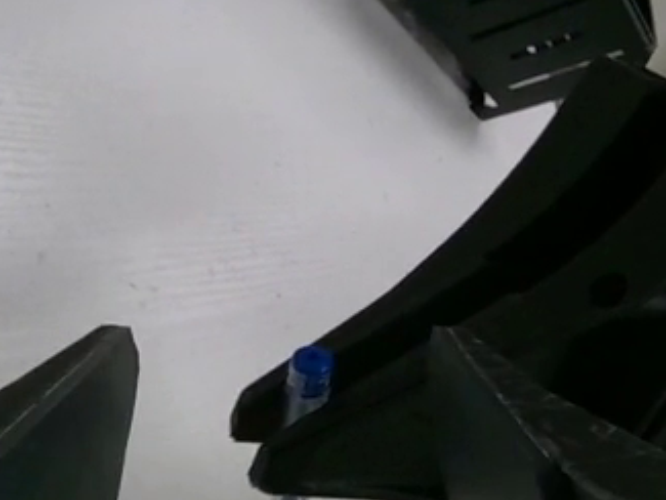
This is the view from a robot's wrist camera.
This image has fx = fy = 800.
How far does the camera sit from the surface at x=283, y=128?
Approx. 39.3 centimetres
How far does the camera sit from the surface at x=310, y=72?
Approx. 42.2 centimetres
How far does the camera sit from the surface at x=21, y=435?
Approx. 9.3 centimetres
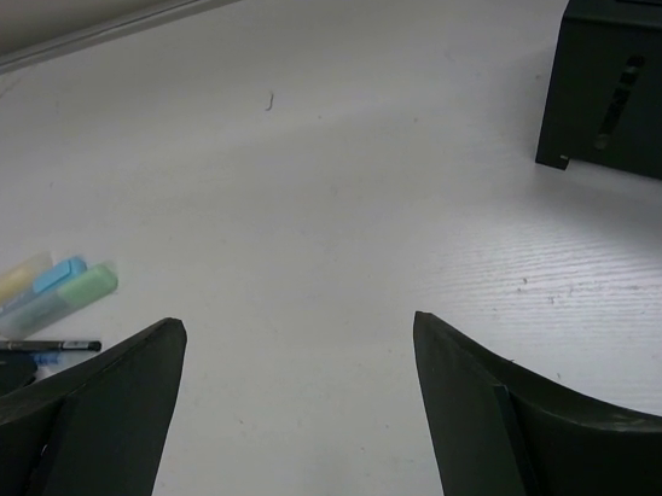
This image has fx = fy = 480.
How far does the camera sit from the surface at x=300, y=352?
Approx. 32.6 centimetres
How far does the camera sit from the surface at x=213, y=28?
Approx. 44.9 centimetres
How far does the camera sit from the surface at x=428, y=124?
Approx. 34.9 centimetres
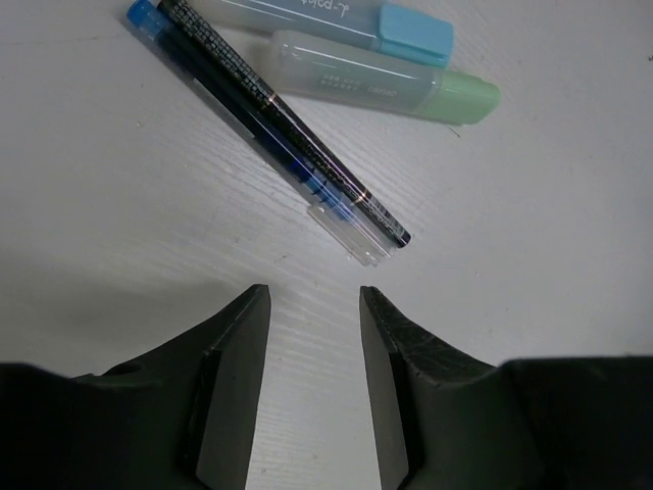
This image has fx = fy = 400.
How far does the camera sit from the surface at x=562, y=398?
Approx. 3.2 centimetres
How far does the camera sit from the surface at x=267, y=408?
Approx. 18.1 centimetres
How far does the camera sit from the surface at x=482, y=179?
Approx. 22.5 centimetres
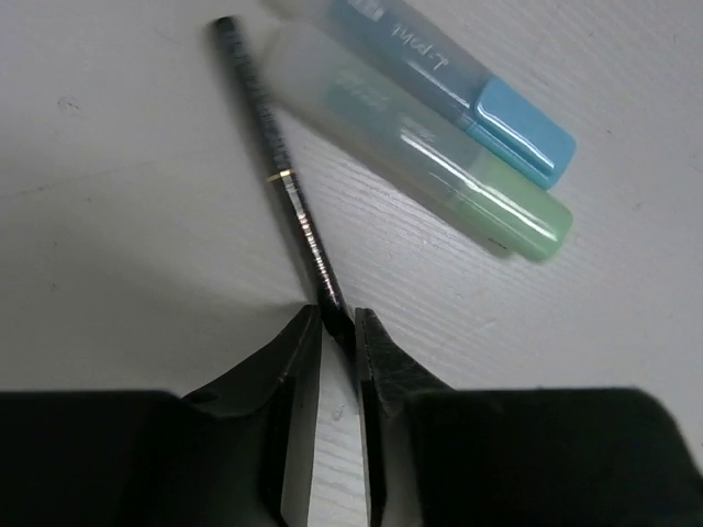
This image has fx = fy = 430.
How far does the camera sit from the surface at x=444, y=280?
Approx. 16.2 centimetres
How far does the camera sit from the surface at x=169, y=159?
Approx. 13.4 centimetres
How far does the camera sit from the surface at x=211, y=350?
Approx. 14.5 centimetres
